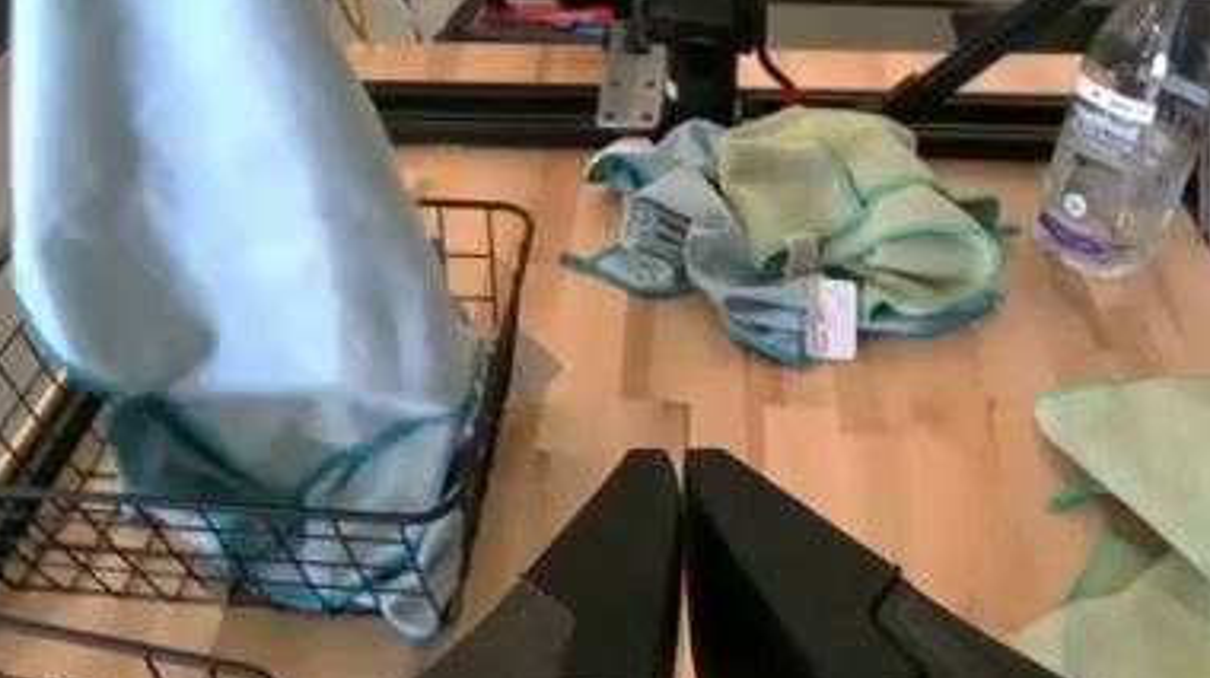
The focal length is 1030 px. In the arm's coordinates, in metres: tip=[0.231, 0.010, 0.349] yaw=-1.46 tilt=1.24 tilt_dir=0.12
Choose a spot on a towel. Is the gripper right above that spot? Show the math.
Towel: at (195, 144)
Going straight down, the gripper lands: below the picture
Error right in the picture ≈ -0.162 m
Error up in the picture ≈ 0.272 m
Picture right, in the arm's axes = (cos(yaw), sin(yaw)) = (cos(-1.46), sin(-1.46)) = (0.111, -0.994)
Picture up, in the arm's axes = (-sin(yaw), cos(yaw)) = (0.994, 0.111)
Move = error right × picture right + error up × picture up = -0.162 × (0.111, -0.994) + 0.272 × (0.994, 0.111) = (0.252, 0.191) m
New position = tip + move = (0.231, 0.010) + (0.252, 0.191) = (0.483, 0.201) m
Length of the move = √(0.252² + 0.191²) = 0.316 m
Lined up (within 0.02 m)? 0.316 ≥ 0.02, so no
